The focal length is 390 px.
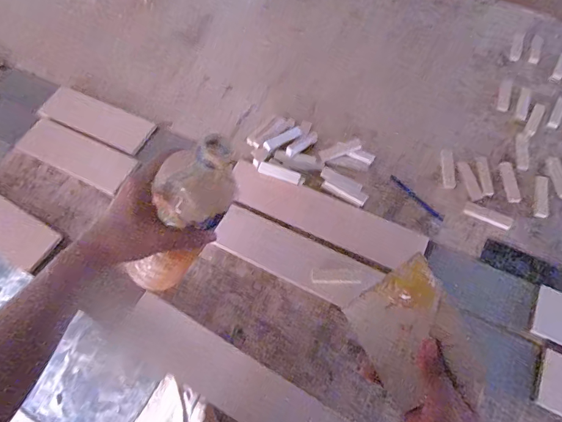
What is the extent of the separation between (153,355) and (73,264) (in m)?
1.088

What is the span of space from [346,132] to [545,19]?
2.186ft

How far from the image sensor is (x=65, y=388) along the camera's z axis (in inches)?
54.19

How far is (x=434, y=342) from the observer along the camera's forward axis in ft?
2.166

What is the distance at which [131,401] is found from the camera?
133.7 cm

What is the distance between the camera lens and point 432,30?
100.5cm

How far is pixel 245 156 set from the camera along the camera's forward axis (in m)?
0.830

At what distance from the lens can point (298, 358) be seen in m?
0.675

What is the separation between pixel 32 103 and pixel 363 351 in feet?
3.422

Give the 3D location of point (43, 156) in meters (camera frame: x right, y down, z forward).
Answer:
(-0.542, -0.127, 0.893)

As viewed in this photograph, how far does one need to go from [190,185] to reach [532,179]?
2.390ft

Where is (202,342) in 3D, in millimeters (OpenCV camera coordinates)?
(-275, 460, 1398)

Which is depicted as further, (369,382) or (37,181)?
(37,181)

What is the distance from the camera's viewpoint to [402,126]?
0.872 m

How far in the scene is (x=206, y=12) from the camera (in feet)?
3.593

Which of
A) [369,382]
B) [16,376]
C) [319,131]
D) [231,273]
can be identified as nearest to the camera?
[16,376]

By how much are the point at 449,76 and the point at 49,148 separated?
96.6 centimetres

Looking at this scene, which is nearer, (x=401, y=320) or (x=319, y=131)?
(x=401, y=320)

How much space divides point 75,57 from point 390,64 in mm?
822

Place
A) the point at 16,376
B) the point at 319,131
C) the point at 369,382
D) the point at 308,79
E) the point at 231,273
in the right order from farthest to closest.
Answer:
1. the point at 308,79
2. the point at 319,131
3. the point at 231,273
4. the point at 369,382
5. the point at 16,376

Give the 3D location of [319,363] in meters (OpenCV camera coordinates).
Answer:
(0.066, 0.255, 0.665)

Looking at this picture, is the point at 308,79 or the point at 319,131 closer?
the point at 319,131

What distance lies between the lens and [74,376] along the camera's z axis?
1.395 metres
